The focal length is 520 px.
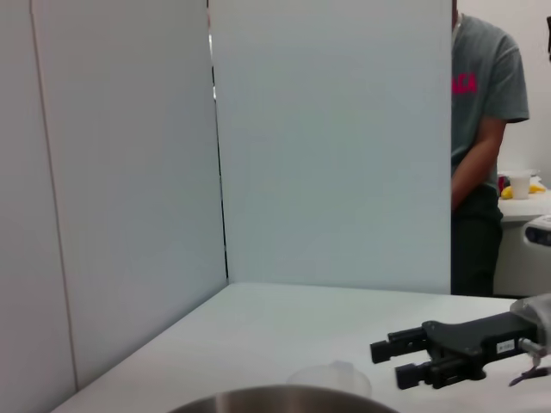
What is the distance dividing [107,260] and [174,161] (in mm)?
206

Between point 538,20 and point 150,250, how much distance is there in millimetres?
2040

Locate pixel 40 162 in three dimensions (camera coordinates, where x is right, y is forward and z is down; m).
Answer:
(-0.246, 0.569, -0.050)

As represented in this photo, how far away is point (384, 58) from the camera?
0.827m

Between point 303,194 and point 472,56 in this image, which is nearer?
point 303,194

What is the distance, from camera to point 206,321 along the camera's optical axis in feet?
2.658

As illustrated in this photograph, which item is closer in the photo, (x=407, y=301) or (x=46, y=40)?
(x=46, y=40)

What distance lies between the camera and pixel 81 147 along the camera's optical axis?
62.5 centimetres

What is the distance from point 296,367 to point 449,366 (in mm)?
232

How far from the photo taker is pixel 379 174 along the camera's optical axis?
0.865m

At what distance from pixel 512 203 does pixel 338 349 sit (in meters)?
1.443

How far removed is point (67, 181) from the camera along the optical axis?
605 millimetres

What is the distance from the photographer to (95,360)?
655 mm

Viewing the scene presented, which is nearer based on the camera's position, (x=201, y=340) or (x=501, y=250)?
(x=201, y=340)

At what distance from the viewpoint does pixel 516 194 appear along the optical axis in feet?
6.722

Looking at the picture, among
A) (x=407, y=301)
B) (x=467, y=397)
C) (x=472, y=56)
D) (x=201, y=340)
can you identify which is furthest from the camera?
(x=472, y=56)

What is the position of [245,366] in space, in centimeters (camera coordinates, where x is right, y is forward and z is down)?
(-3.0, 65.4, 19.6)

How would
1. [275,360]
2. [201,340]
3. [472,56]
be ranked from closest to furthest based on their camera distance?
[275,360]
[201,340]
[472,56]

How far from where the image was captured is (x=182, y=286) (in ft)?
2.769

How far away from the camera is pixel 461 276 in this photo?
4.817 feet

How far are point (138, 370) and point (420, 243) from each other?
482 millimetres

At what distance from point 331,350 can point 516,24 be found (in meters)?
1.989

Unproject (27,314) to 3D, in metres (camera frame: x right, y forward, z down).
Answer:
(-0.256, 0.558, 0.112)
